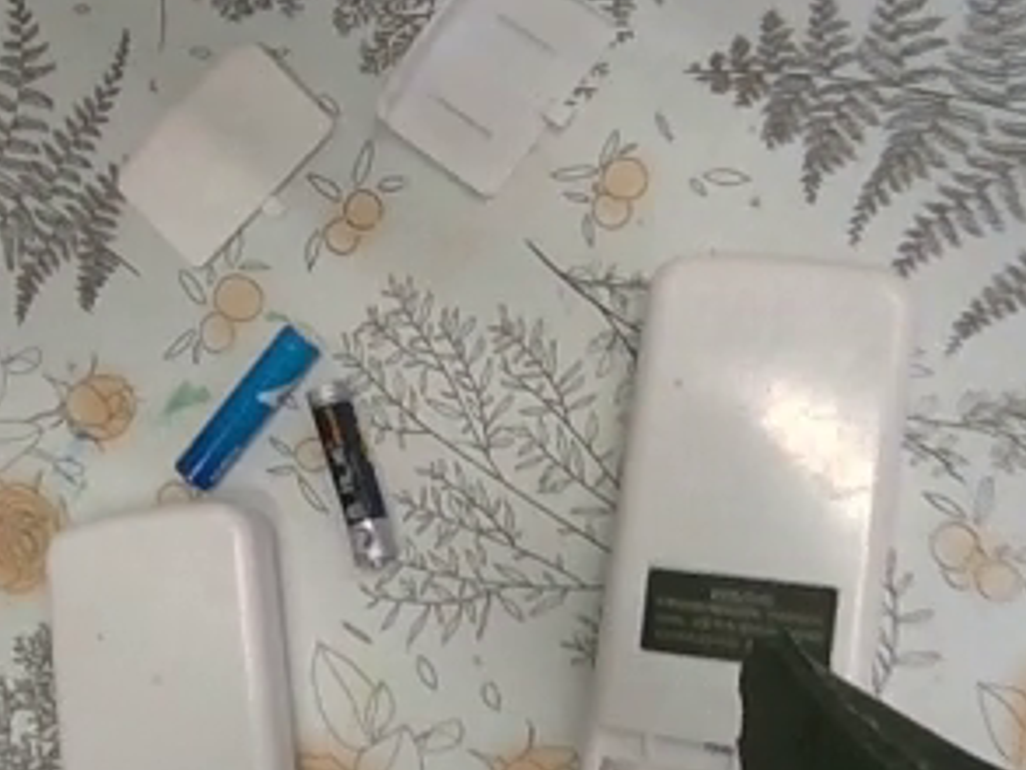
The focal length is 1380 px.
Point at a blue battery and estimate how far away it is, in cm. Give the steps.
Position in the image: (292, 351)
Opposite edges: (190, 481), (305, 336)
Size in the image = √((305 − 190)² + (481 − 336)²) = 185 px
Real size ≈ 4.3 cm
Depth = focal length × real size / size in the image = 1380 × 4.3 / 185 = 32.1 cm
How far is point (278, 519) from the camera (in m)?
0.323
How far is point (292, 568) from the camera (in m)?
0.321
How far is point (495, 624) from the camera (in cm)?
30.5
